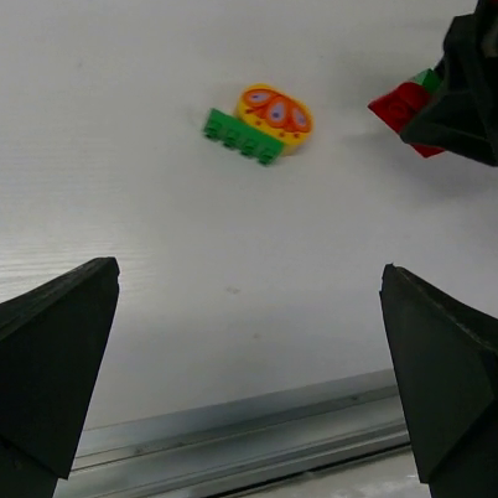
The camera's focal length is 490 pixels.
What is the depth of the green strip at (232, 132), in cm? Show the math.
True span ~ 6.2 cm
Edge pixels: (207, 120), (278, 156)
Apparent span = sqrt((278 - 207)**2 + (156 - 120)**2) = 80 px
Distance = focal length * true span / apparent span = 490 * 6.2 / 80 = 38.0 cm
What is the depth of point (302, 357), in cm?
38.9
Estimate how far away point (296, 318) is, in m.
0.39
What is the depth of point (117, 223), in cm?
36.4
